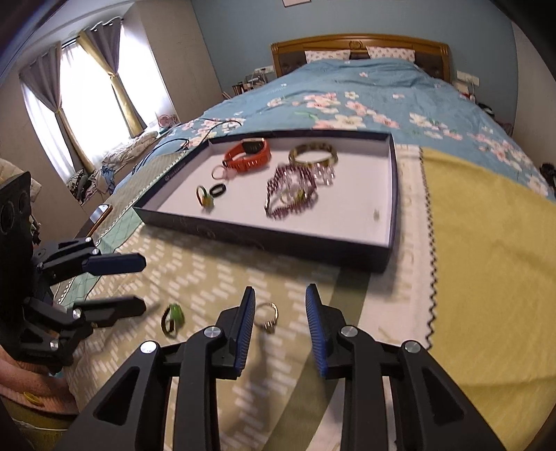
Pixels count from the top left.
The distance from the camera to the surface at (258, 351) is 5 inches.
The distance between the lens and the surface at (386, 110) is 23 inches.
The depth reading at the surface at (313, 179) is 8 inches.
